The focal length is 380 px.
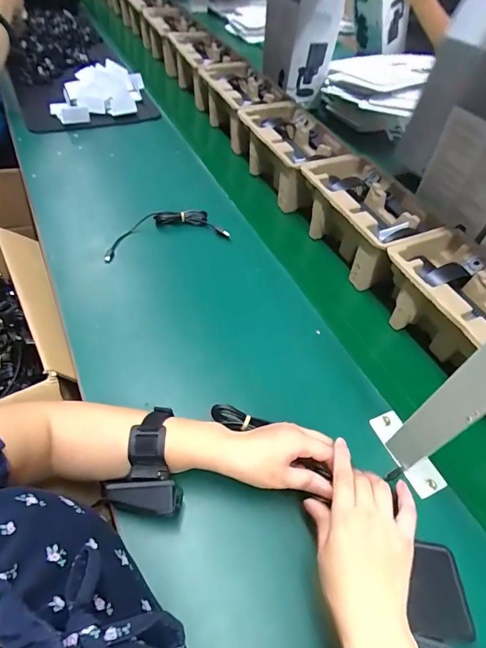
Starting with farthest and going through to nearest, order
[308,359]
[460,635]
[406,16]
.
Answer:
[406,16]
[308,359]
[460,635]

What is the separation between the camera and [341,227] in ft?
2.15

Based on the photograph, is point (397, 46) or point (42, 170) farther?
point (397, 46)

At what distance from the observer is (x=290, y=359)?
66.6 centimetres

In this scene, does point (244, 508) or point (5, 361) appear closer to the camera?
point (244, 508)

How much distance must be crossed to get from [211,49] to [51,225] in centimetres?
60.4

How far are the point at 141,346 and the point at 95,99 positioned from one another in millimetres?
626

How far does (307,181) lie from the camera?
0.66 m

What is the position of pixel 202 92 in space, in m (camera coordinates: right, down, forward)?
(-0.092, -0.535, 0.884)

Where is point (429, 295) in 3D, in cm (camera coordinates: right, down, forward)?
(23.3, -3.6, 47.9)

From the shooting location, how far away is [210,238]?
2.177 feet

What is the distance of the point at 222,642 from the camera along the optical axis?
0.35m

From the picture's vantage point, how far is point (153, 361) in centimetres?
64.7

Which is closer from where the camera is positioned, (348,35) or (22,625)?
(22,625)

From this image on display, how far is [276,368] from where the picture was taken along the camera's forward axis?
672 mm

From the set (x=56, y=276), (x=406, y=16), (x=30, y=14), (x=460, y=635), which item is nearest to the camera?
(x=460, y=635)

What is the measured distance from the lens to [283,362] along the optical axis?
66.8 cm

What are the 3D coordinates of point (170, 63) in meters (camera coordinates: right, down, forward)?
(-0.202, -0.727, 1.067)

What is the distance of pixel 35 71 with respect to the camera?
40.68 inches

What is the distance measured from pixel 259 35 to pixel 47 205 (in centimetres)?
98.4

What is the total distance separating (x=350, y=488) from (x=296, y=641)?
0.492ft

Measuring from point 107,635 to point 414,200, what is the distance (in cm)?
71.8

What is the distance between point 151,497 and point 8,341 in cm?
41.2
